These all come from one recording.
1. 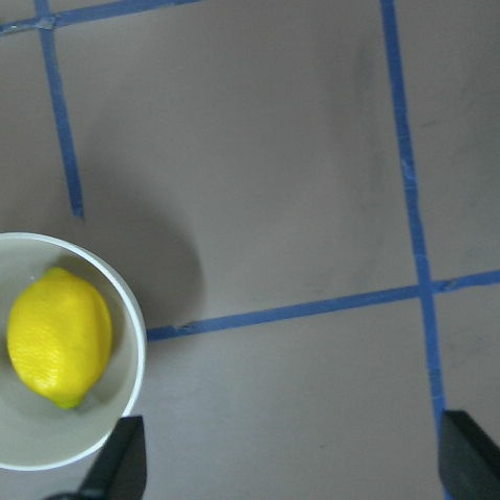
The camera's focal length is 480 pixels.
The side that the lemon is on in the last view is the left.
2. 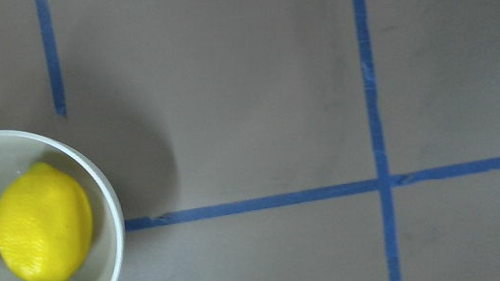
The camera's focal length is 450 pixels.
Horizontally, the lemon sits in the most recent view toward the left.
